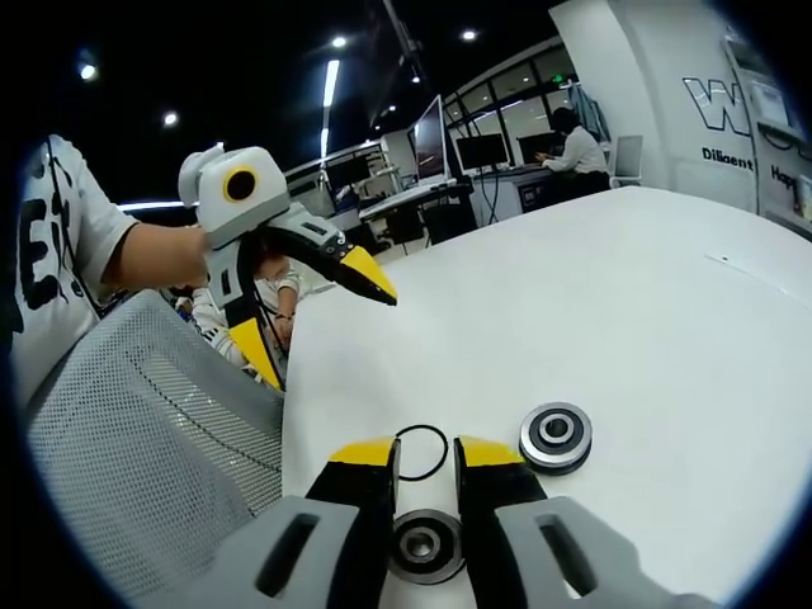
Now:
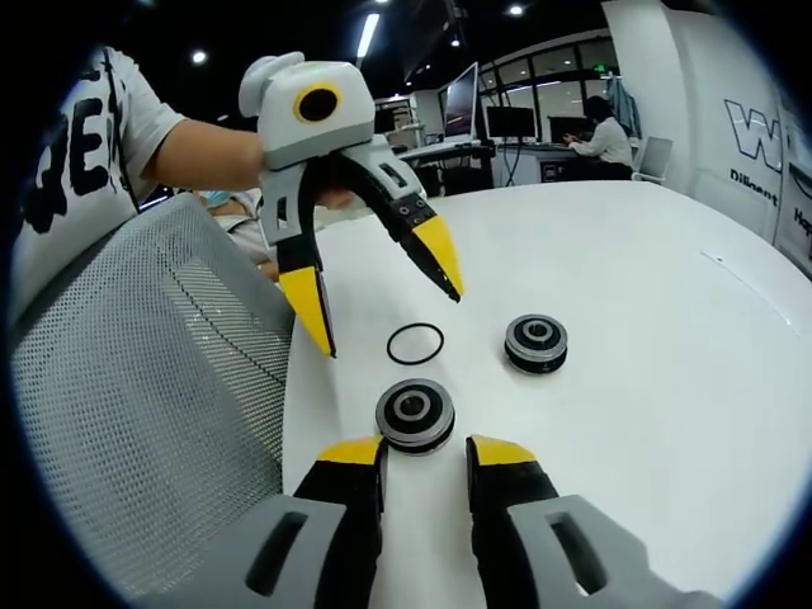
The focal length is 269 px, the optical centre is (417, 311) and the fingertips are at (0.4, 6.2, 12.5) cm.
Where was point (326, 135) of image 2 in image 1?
[252, 210]
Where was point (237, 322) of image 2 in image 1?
[226, 429]
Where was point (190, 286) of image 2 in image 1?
[172, 392]
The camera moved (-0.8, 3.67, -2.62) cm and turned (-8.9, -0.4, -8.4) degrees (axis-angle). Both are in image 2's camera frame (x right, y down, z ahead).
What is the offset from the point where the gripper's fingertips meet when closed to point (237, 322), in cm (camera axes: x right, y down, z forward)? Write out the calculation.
Same point in image 1: (226, 429)
Lens distortion: too large to triangulate
Depth by eye ≈ 20.2 cm
Right of the camera ≈ -16.1 cm
Down from the camera ≈ 1.0 cm
Offset = (right, down, depth) - fingertips = (-16.1, 1.0, 20.2) - (0.4, 6.2, 12.5) = (-16.5, -5.2, 7.7) cm
Is that point where the fingertips would close? no
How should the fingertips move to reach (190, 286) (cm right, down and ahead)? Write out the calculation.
Same point in image 1: (172, 392)
Lens distortion: too large to triangulate
Depth by eye ≈ 16.4 cm
Right of the camera ≈ -18.9 cm
Down from the camera ≈ -2.1 cm
Offset = (right, down, depth) - fingertips = (-18.9, -2.1, 16.4) - (0.4, 6.2, 12.5) = (-19.3, -8.3, 3.9) cm
Is that point where the fingertips would close? no
